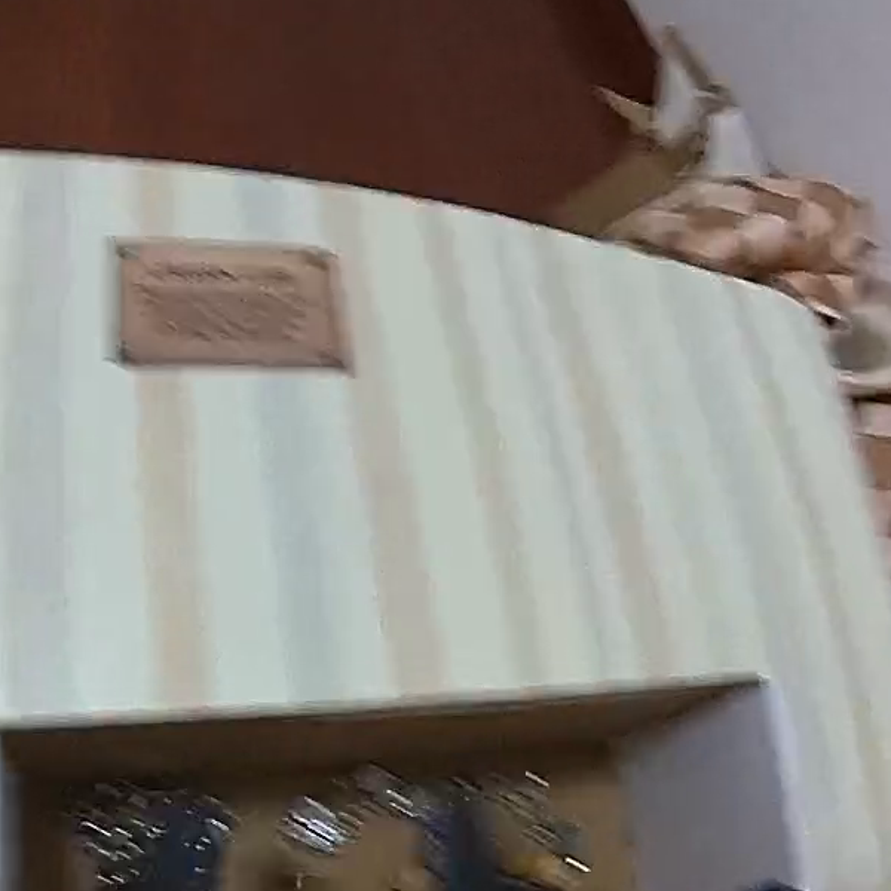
What is the real-world size of the brown plaque near column 195, row 305 at its longest? Report lengths in cm. Leave out the unit.
7.2

